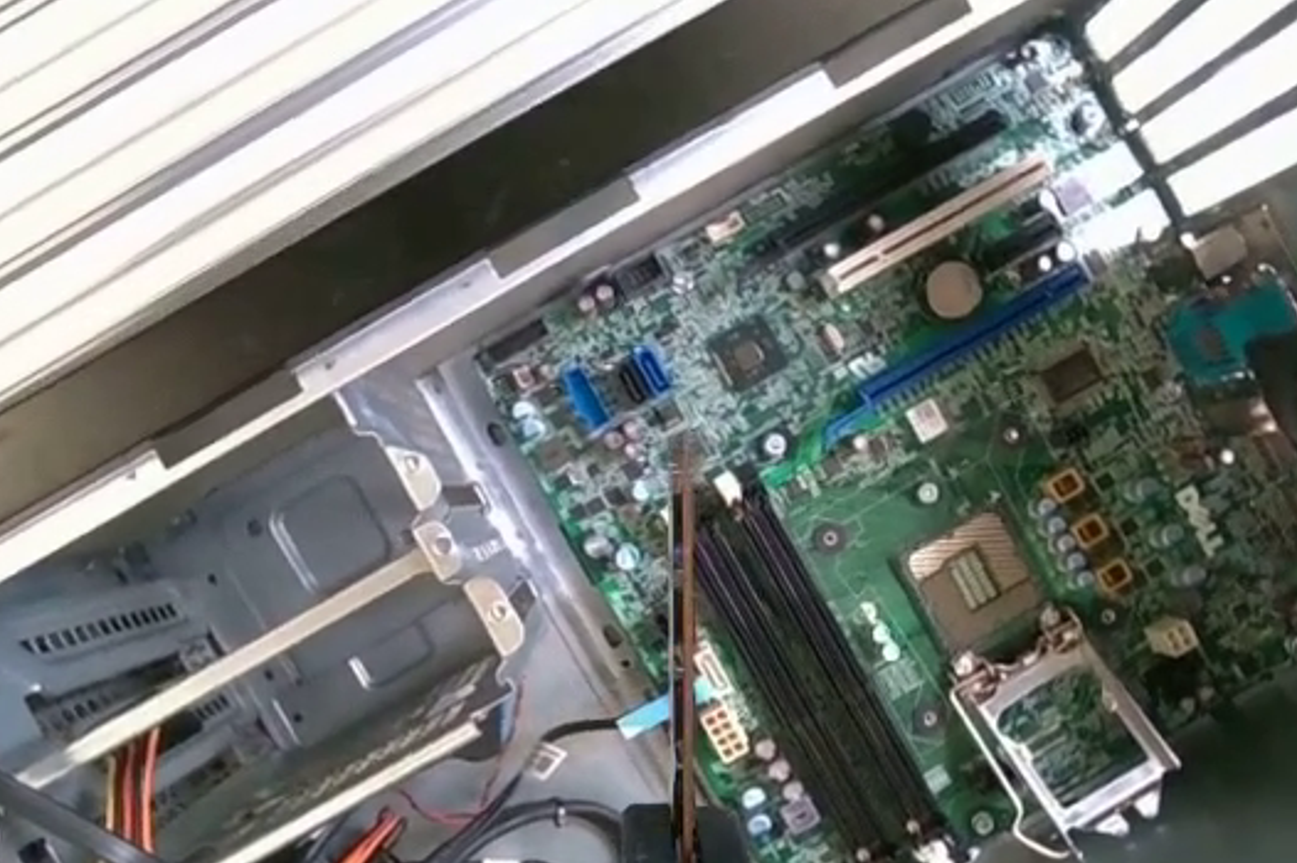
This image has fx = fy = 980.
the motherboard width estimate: 24.5cm.
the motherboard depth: 34.7cm.
